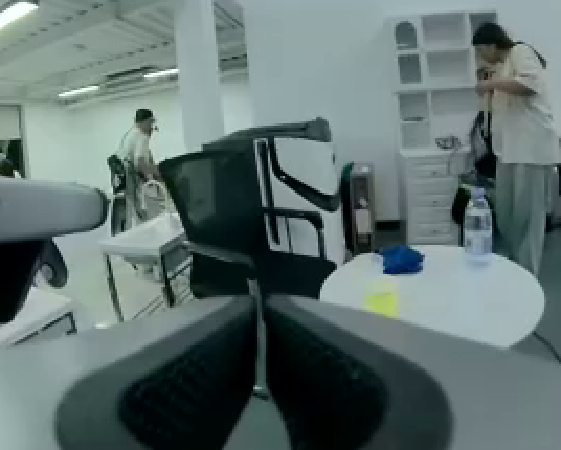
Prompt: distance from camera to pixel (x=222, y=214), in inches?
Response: ~56.4 in.

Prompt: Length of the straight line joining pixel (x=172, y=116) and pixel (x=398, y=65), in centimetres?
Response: ~367.0 cm.

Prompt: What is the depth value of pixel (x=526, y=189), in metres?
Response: ~1.619 m.

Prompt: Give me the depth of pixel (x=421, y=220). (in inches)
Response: ~89.0 in.

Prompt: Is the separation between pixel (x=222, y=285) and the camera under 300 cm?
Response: Yes.

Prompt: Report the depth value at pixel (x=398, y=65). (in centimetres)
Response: ~224.9 cm.

